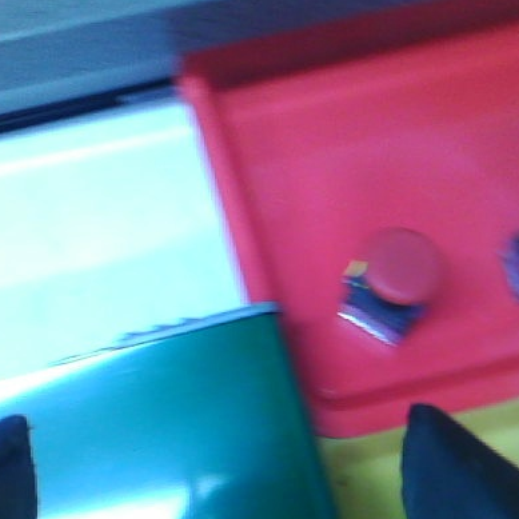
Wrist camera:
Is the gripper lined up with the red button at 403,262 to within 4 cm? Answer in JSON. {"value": false}
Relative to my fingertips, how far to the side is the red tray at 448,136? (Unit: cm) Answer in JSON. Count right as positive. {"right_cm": 14.2}
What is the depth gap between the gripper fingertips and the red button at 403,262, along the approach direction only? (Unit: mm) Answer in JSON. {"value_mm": 195}
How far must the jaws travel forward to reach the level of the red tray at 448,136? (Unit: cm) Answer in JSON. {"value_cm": 32.4}
